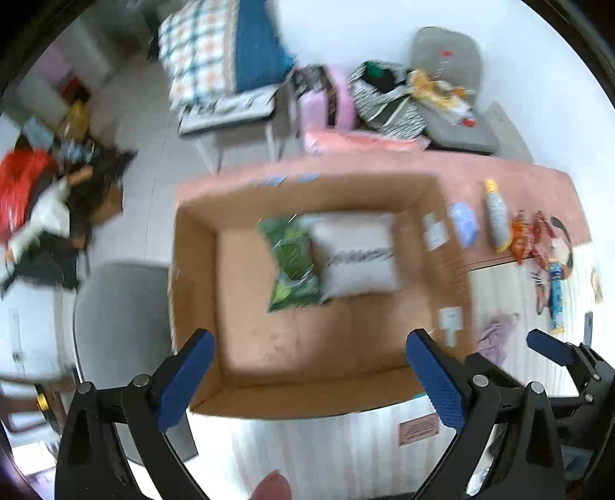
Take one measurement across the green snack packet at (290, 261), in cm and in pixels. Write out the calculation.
Real size: about 11.9 cm
Opposite edges: (285, 218), (296, 306)
Size in the image = sqrt((296 - 285)^2 + (306 - 218)^2) = 89 px
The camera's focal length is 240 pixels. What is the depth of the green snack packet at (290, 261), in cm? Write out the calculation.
Distance from the camera = focal length * real size / size in the image = 240 * 11.9 / 89 = 32.1 cm
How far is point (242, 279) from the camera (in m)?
0.335
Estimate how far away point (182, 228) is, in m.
0.264
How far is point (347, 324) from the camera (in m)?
0.319
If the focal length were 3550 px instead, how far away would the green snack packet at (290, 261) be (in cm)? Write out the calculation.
Distance from the camera = focal length * real size / size in the image = 3550 * 11.9 / 89 = 474.7 cm
